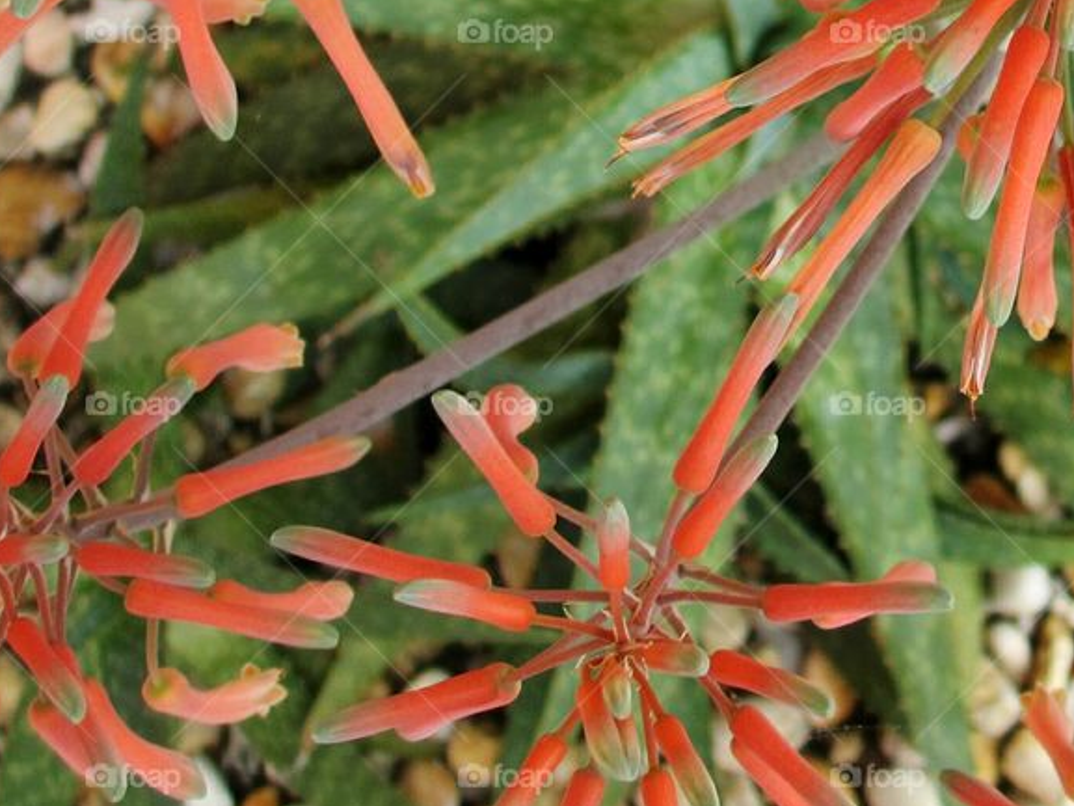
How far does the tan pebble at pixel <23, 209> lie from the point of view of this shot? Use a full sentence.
The tan pebble at pixel <23, 209> lies at roughly 68.8 cm from the camera.

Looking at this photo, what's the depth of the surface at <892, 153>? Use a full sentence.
The camera sees the surface at <892, 153> at a depth of 44.8 cm.

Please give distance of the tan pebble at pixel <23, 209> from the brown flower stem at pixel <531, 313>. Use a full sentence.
The distance from the tan pebble at pixel <23, 209> to the brown flower stem at pixel <531, 313> is 25.3 cm.

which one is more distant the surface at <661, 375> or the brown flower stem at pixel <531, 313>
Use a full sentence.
Given the surface at <661, 375> and the brown flower stem at pixel <531, 313>, the farther one from the lens is the surface at <661, 375>.

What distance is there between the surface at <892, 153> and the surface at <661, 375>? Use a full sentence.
The vector from the surface at <892, 153> to the surface at <661, 375> has a length of 15.4 cm.

